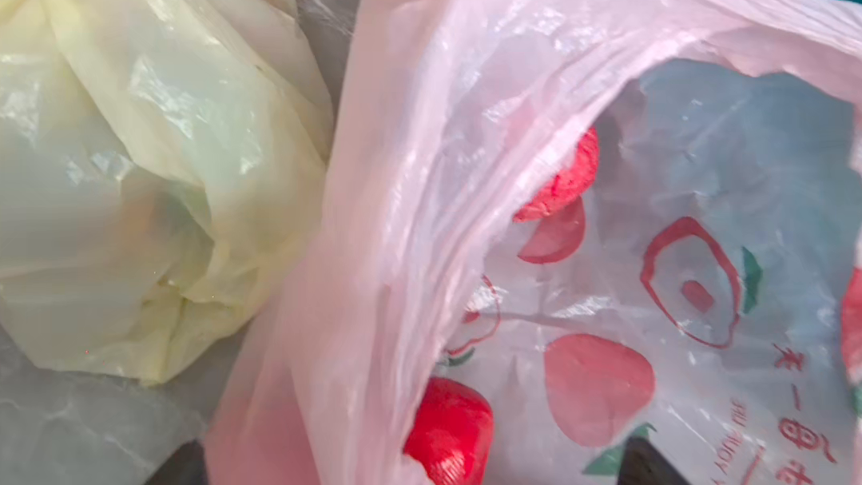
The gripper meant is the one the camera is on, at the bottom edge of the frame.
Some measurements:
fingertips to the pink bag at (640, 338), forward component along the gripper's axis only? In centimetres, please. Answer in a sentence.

Projected onto the approach axis, the distance from the fingertips to the pink bag at (640, 338) comes to 15 cm.

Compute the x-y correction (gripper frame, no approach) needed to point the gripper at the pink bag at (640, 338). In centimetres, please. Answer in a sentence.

Aligning the claw with the pink bag at (640, 338) in the gripper frame takes 11 cm right and 11 cm down.

